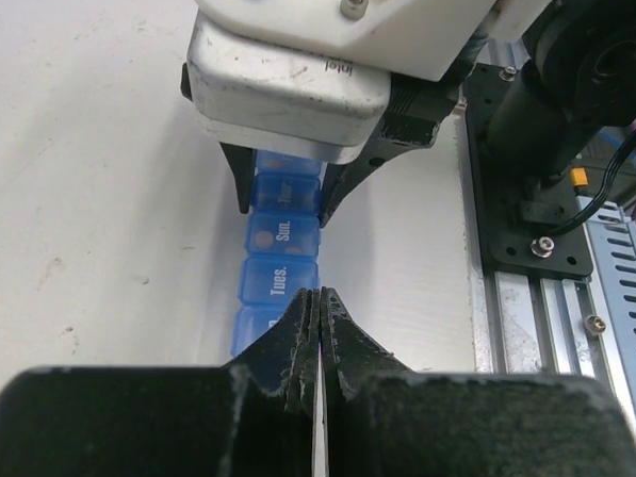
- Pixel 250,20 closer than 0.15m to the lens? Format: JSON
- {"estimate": true}
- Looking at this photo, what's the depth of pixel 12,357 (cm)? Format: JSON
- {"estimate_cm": 19.9}
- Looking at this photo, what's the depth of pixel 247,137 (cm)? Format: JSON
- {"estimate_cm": 10.0}
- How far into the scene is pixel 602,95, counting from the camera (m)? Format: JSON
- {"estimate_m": 0.212}
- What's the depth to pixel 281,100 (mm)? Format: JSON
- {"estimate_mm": 86}
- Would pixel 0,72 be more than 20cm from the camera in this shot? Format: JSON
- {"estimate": true}
